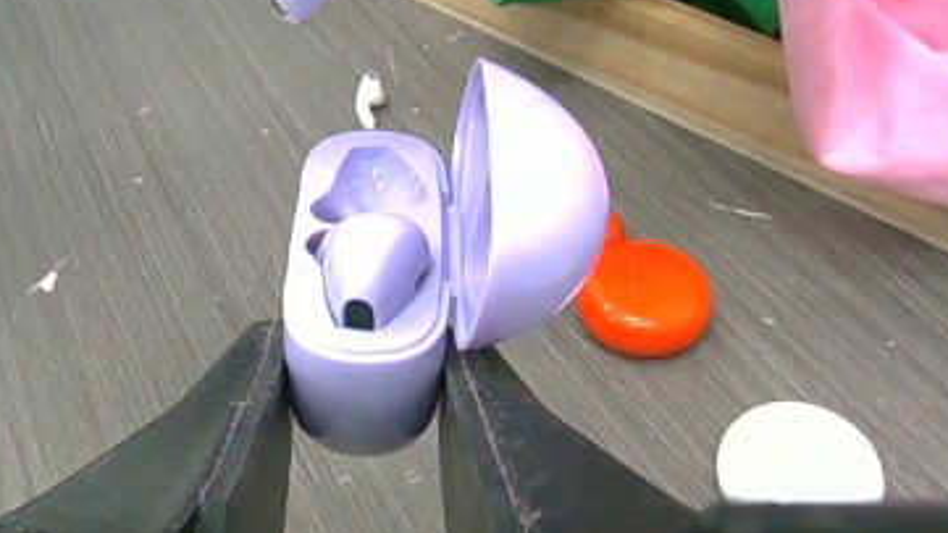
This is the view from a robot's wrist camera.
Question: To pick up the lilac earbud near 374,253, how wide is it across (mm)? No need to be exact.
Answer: approx. 12 mm

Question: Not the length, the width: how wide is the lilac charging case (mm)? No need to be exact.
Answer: approx. 46 mm

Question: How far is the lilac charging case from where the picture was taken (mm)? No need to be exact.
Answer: approx. 117 mm

